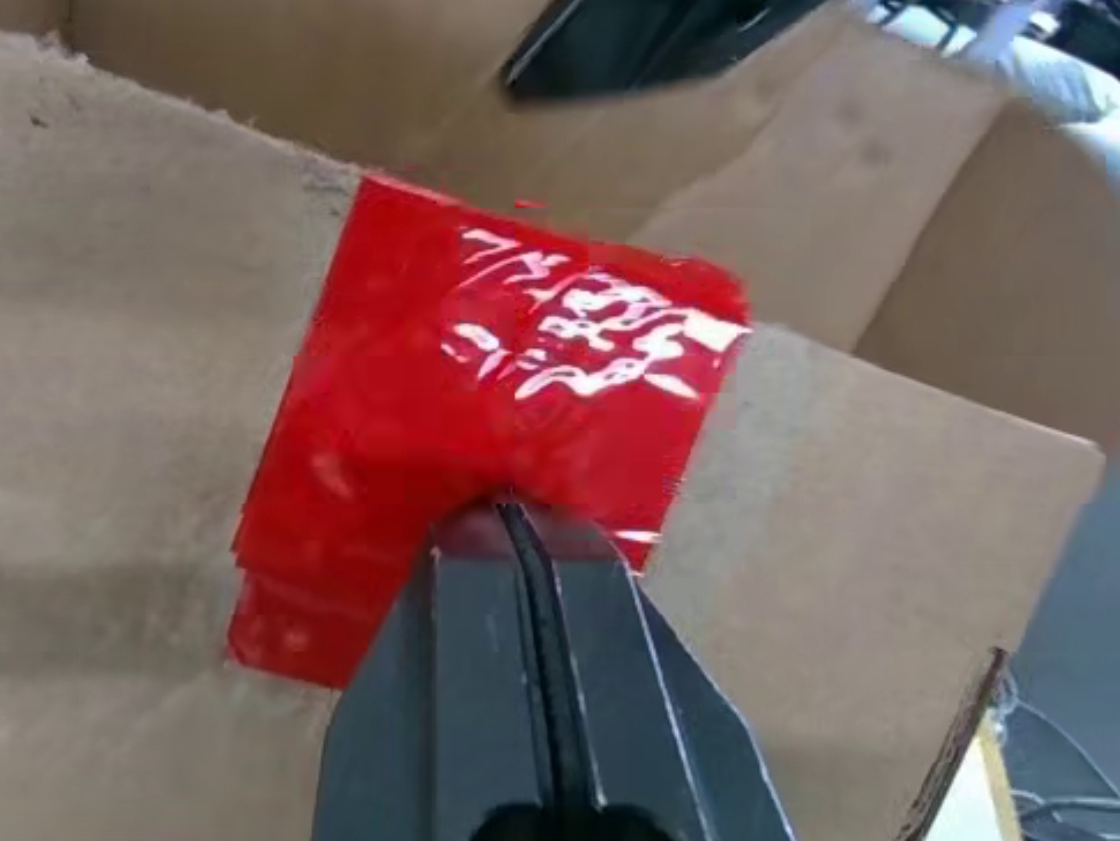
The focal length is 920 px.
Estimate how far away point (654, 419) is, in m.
0.098
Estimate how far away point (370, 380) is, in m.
0.097
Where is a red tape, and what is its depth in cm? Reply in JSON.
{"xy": [483, 356], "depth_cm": 9.7}
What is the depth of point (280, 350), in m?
0.102
